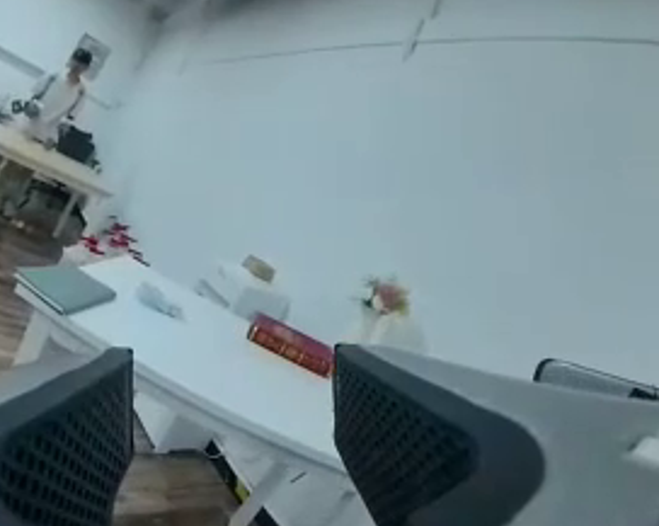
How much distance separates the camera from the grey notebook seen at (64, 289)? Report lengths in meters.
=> around 0.68 m
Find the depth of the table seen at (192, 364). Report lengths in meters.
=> around 0.78 m
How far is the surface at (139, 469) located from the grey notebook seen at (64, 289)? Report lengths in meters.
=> around 1.04 m
